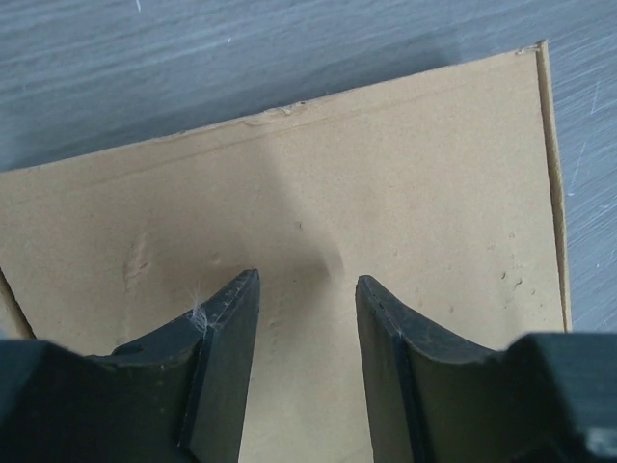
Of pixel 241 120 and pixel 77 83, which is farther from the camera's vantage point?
pixel 77 83

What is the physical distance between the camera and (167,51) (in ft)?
0.589

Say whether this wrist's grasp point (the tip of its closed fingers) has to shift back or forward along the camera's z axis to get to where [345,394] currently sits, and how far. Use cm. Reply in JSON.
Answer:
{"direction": "forward", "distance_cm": 3.2}

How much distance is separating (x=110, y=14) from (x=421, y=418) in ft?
0.654

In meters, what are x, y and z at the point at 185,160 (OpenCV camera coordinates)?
(-0.045, -0.027, 0.139)

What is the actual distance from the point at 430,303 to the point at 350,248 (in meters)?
0.056

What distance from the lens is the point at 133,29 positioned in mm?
173

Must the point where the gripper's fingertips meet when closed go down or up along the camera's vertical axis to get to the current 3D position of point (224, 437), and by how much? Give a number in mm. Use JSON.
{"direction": "down", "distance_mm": 34}

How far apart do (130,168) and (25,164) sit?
2.71 inches

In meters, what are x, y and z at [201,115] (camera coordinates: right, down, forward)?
(-0.054, -0.059, 0.190)

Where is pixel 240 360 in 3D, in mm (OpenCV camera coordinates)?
(-21, 38, 114)

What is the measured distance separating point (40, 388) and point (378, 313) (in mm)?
78

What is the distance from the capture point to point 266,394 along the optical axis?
0.547 ft

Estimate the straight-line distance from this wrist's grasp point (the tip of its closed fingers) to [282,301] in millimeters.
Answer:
20

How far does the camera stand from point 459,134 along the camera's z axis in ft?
0.586

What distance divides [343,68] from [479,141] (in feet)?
0.286

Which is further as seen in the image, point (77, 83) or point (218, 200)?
point (77, 83)

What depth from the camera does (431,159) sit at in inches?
6.91

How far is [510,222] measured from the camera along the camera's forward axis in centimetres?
20.1

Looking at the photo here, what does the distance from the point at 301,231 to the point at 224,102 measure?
3.31 inches

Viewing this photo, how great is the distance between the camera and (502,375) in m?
0.043

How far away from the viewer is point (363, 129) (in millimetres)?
161

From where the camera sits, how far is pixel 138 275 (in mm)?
141

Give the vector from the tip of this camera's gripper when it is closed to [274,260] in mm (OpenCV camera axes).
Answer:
(-12, -5, 8)

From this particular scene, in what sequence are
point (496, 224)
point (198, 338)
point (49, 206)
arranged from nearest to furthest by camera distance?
point (198, 338)
point (49, 206)
point (496, 224)

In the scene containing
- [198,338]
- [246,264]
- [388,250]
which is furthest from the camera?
[388,250]
